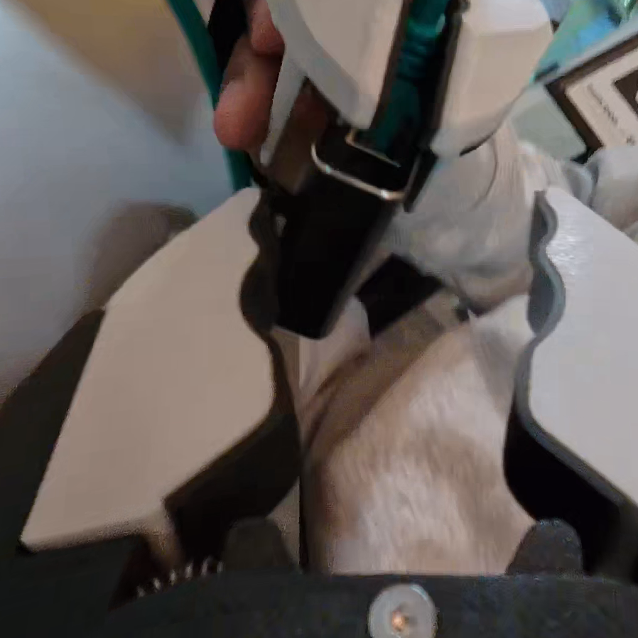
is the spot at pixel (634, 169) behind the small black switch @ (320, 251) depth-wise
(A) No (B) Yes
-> B
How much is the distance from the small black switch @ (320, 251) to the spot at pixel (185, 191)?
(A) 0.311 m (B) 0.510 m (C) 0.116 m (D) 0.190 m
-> C
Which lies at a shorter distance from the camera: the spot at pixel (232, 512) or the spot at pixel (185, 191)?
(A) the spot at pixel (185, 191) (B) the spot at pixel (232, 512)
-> B
